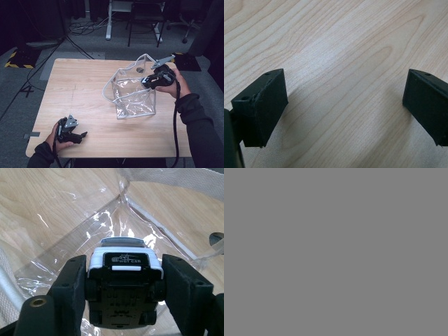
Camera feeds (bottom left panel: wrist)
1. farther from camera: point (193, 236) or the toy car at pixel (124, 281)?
point (193, 236)
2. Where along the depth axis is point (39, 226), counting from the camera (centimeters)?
30.4
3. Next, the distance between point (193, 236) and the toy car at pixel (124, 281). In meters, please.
0.281
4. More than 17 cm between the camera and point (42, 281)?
yes
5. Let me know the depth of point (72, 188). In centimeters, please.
33.8
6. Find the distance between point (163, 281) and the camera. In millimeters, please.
95
